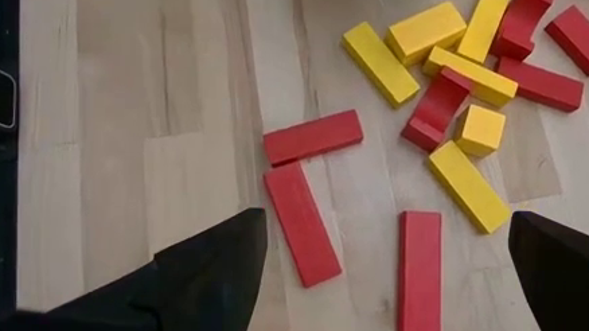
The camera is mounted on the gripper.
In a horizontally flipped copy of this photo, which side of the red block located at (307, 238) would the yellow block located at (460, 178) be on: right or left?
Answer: left
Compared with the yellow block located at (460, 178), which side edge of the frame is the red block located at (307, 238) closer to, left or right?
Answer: left
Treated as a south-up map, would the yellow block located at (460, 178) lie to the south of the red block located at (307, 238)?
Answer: yes
